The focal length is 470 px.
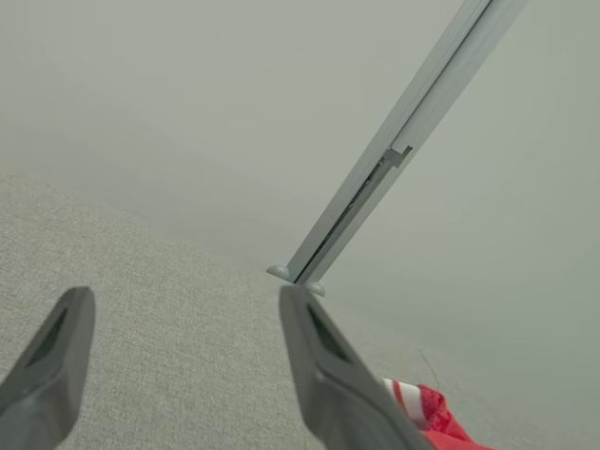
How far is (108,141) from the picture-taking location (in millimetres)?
676

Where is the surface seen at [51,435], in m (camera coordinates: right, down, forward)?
(-0.039, 0.034, 0.067)

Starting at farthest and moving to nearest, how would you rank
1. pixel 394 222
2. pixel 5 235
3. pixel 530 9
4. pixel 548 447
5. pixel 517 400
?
pixel 394 222, pixel 530 9, pixel 517 400, pixel 548 447, pixel 5 235

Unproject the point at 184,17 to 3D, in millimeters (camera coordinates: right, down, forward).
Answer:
(-153, -276, 629)

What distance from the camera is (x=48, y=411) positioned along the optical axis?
0.217ft

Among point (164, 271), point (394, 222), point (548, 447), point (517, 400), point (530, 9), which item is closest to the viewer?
point (164, 271)

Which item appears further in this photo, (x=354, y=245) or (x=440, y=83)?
(x=354, y=245)

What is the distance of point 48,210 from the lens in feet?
1.084

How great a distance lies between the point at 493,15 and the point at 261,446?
2.161ft

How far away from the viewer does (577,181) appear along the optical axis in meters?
0.819

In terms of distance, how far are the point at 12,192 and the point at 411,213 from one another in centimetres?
61.4

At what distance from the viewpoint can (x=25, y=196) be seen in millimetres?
332

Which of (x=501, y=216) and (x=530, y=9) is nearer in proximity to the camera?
(x=530, y=9)

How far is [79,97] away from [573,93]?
0.701 m

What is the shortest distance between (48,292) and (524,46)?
2.303 feet

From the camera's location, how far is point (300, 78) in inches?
27.07

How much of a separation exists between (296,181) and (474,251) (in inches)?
12.81

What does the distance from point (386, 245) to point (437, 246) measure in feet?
0.277

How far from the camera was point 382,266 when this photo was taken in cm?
83.8

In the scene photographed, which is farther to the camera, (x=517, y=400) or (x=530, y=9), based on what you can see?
(x=530, y=9)

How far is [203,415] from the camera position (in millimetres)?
231

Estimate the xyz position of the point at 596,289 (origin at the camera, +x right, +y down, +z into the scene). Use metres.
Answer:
(0.504, 0.116, 0.914)

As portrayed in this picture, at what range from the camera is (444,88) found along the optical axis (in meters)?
0.728
